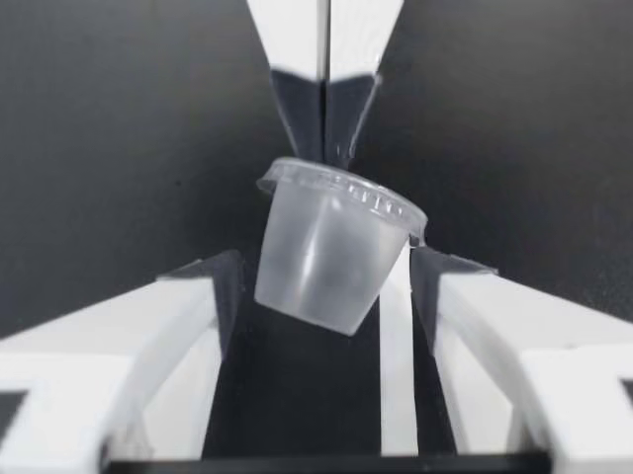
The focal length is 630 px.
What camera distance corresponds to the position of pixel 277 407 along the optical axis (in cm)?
16.6

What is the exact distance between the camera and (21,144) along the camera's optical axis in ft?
0.644

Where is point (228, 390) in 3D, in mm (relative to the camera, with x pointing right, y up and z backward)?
(-29, -42, -169)

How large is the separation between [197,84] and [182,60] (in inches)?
0.47

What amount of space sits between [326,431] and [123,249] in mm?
76

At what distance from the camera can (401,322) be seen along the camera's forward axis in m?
0.172

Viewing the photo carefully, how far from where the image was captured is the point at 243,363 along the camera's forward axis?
171 mm

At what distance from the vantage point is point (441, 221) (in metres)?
0.177

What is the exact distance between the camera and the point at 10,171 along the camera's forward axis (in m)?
0.192

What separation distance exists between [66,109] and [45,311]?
0.070 meters

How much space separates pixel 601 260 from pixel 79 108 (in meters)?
0.165

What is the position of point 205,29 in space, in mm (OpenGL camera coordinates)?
(-45, 71, -217)

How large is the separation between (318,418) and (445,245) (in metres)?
0.058

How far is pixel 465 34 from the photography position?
0.684ft

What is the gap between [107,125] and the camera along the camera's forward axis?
0.199 meters

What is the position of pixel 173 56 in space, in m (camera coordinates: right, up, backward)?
(-0.054, 0.059, -0.211)

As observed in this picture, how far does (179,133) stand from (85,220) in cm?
3.9

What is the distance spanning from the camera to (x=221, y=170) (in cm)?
19.1
